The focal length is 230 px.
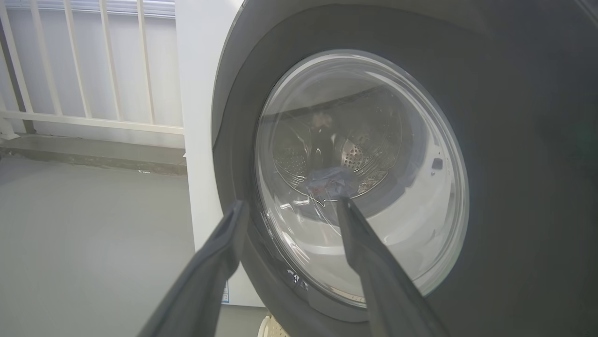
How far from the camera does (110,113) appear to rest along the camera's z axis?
1206mm

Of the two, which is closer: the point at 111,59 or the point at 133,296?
the point at 133,296

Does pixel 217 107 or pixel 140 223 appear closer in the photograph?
pixel 217 107

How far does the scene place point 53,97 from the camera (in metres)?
1.144

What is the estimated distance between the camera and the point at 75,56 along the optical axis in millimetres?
1068

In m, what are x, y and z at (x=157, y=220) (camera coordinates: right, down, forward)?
(-0.583, 0.165, 0.921)

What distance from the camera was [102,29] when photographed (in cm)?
103.4

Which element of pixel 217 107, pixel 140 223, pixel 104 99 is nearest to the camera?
pixel 217 107

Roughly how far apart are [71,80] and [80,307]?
3.924 ft

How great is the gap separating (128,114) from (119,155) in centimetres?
23.3

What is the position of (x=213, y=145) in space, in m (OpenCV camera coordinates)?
(-0.149, -0.060, 0.395)

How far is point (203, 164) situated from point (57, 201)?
1.017 meters

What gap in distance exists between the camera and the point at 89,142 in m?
1.296

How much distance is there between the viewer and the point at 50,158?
1.210 metres

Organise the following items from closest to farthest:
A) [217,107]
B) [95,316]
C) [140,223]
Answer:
[217,107], [95,316], [140,223]

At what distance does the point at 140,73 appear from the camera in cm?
112.8

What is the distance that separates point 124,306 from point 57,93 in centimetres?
128.6

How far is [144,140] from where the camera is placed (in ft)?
4.356

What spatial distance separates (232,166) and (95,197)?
103.7cm

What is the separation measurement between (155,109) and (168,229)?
71.2 cm

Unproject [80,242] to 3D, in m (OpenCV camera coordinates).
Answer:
(-0.763, 0.217, 0.757)

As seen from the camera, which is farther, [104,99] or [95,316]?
[104,99]

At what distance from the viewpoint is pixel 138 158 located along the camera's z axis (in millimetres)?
1231
